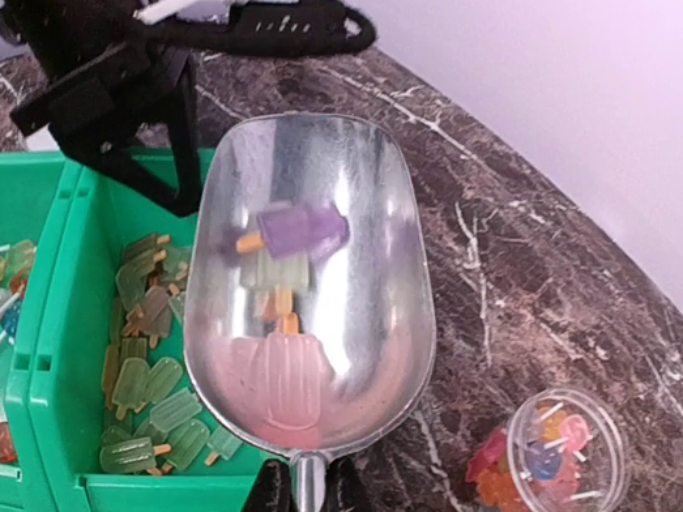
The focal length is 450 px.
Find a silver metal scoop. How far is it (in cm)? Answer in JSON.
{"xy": [315, 399], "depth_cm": 9.1}
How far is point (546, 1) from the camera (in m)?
0.420
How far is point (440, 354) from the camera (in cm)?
29.4
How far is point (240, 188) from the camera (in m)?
0.118
